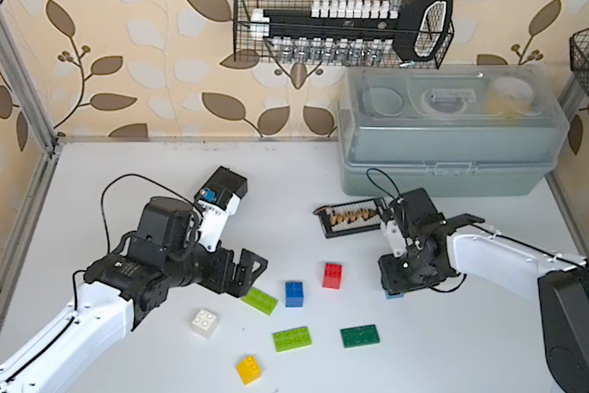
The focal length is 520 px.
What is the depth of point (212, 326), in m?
0.91
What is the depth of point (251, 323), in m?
0.95
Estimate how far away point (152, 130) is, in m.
1.25
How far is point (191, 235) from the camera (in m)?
0.67
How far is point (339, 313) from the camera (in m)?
0.95
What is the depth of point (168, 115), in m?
1.21
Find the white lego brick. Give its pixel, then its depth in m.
(204, 323), 0.904 m
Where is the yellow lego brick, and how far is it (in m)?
(248, 365), 0.869 m
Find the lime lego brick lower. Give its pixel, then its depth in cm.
(291, 339), 91.6 cm
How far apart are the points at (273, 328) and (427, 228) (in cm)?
35.3
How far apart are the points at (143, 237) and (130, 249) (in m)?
0.03
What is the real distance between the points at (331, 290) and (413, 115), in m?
0.36
